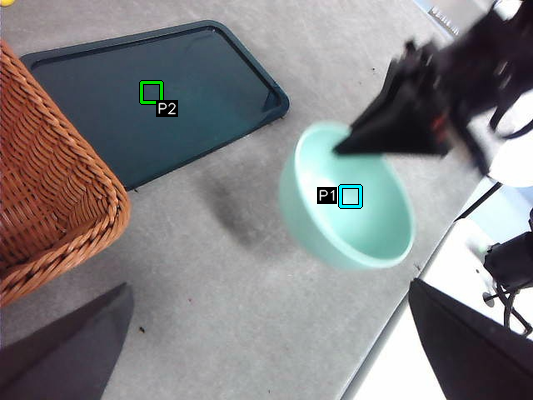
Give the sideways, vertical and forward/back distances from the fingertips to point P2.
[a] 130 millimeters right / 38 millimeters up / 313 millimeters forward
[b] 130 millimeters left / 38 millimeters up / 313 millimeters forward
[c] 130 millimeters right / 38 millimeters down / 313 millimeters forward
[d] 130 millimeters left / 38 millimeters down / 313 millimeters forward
[b] 130 millimeters left / 38 millimeters up / 313 millimeters forward
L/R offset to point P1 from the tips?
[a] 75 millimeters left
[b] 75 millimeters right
[b] 75 millimeters right
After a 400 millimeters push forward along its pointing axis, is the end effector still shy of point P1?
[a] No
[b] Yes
[a] No
